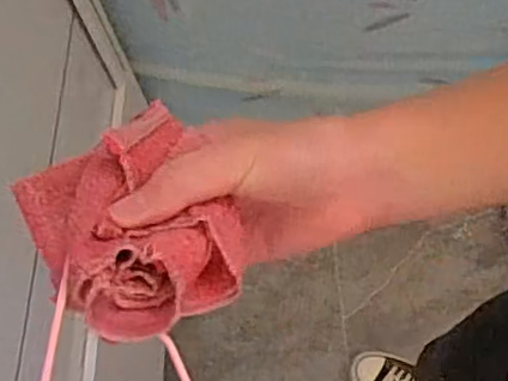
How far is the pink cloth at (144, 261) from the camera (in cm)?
34.9
